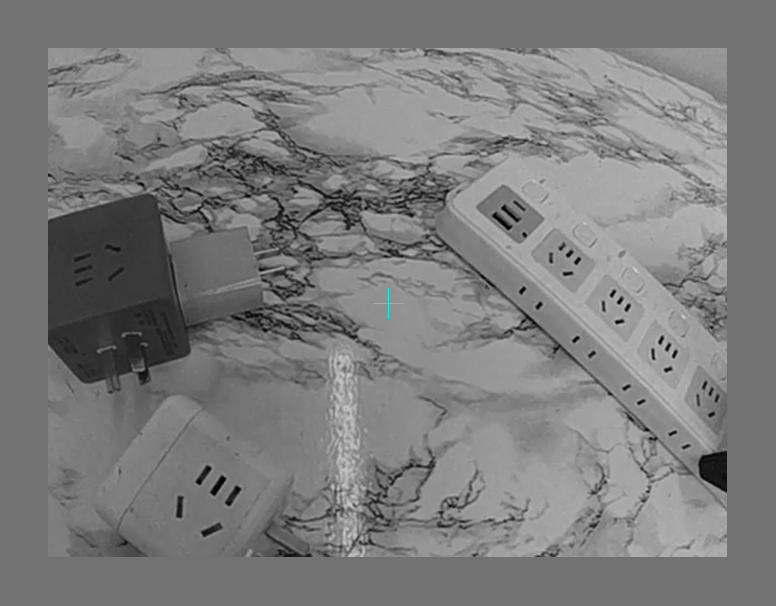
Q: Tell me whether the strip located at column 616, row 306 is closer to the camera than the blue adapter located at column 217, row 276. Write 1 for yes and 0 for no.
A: 0
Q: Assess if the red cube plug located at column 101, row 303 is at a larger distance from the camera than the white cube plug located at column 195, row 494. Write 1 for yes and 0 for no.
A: 1
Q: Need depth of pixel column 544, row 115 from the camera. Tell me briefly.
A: Close to 0.408 meters.
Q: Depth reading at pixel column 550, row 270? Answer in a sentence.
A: I'd estimate 0.276 meters.
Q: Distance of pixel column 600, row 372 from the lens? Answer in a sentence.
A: I'd say 0.273 meters.
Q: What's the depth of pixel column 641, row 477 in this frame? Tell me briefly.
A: Estimated at 0.255 meters.
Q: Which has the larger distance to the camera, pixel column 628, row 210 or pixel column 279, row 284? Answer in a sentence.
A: That would be pixel column 628, row 210.
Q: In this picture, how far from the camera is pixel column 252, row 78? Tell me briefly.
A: Close to 0.352 meters.
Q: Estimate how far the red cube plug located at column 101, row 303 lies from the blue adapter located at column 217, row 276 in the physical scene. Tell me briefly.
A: approx 0.063 meters
